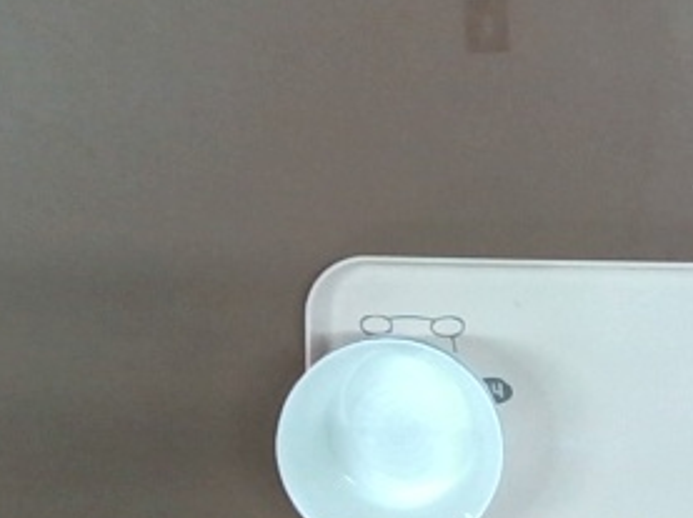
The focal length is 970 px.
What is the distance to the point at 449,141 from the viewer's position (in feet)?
1.785

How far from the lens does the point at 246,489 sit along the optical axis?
58.6cm

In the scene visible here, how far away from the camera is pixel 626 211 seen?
532 mm

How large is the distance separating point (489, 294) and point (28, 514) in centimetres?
30.5

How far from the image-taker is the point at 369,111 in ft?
1.802

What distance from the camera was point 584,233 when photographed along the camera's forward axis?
53.7 centimetres

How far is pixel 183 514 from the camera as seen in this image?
1.949 ft

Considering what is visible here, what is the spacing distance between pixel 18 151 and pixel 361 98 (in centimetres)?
19.7

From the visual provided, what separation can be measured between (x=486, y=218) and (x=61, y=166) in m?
0.243

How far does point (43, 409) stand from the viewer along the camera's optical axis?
23.63 inches

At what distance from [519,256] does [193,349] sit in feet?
0.643

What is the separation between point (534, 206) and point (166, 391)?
0.786 ft

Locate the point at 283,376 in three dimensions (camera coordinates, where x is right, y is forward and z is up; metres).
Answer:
(-0.034, 0.575, -0.069)

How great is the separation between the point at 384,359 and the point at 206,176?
145 mm

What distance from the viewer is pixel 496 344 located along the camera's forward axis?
55.2 centimetres

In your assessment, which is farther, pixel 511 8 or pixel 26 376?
pixel 26 376

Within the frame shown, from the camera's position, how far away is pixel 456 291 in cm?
55.2

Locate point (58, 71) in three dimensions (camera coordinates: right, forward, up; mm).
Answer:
(-158, 575, 105)

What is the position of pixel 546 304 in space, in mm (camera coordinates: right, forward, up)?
(115, 544, -26)

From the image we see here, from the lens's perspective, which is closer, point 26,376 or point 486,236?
point 486,236
